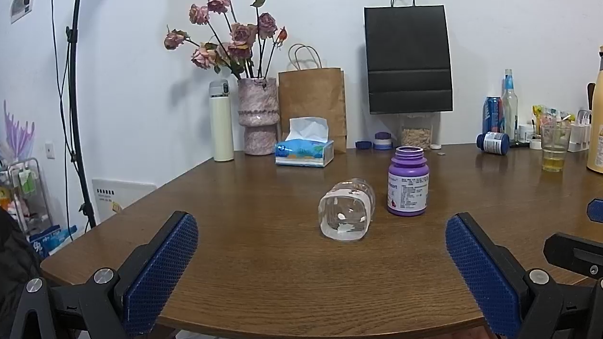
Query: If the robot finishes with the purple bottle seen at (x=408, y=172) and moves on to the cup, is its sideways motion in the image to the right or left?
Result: right
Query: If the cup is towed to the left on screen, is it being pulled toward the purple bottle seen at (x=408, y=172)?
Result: yes
